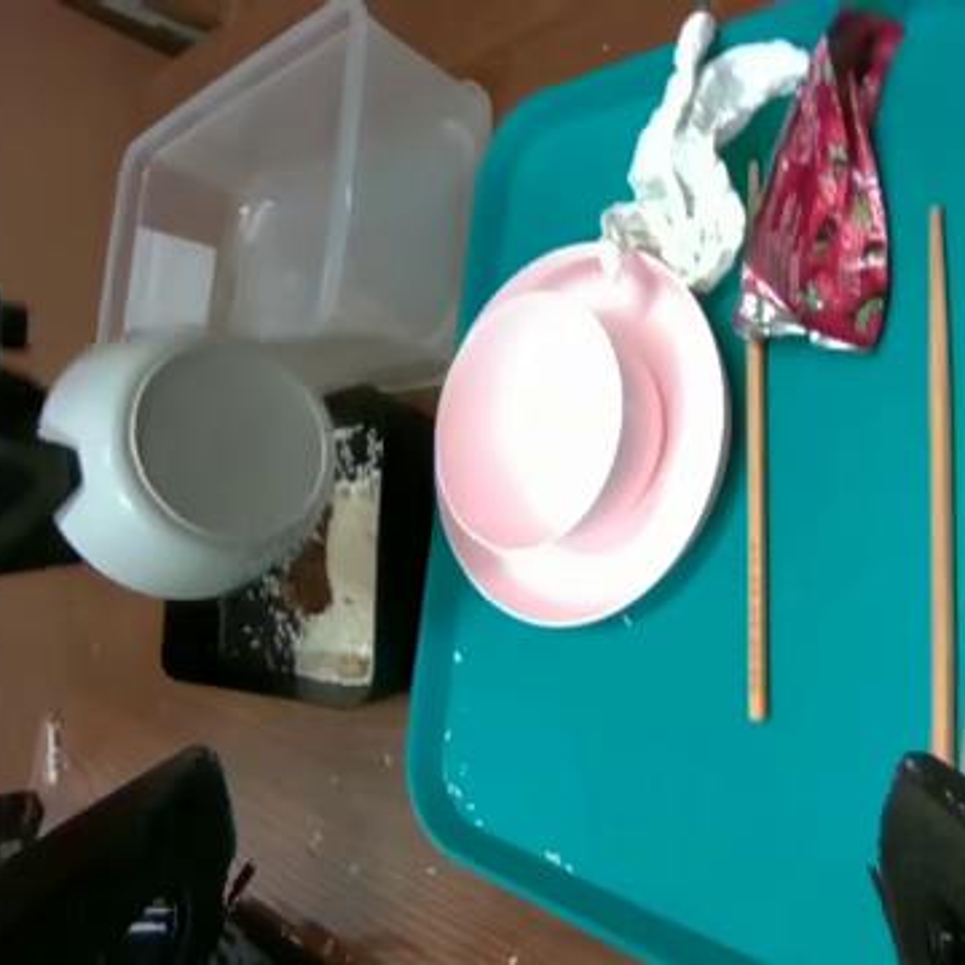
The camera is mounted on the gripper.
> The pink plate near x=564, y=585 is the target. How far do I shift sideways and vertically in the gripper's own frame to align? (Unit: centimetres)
Shift 0.3 centimetres right and 15.1 centimetres down.
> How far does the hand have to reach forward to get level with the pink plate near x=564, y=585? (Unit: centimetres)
About 29.0 centimetres.
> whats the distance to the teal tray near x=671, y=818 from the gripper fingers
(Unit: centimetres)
About 31.1 centimetres.
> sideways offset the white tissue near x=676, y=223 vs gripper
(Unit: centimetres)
Should be 5.3 centimetres right.
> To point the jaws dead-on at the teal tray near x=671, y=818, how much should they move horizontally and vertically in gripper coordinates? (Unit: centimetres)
It's 5.0 centimetres right and 22.1 centimetres down in the gripper's frame.
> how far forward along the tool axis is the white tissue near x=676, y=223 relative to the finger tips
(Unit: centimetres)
32.5 centimetres ahead.
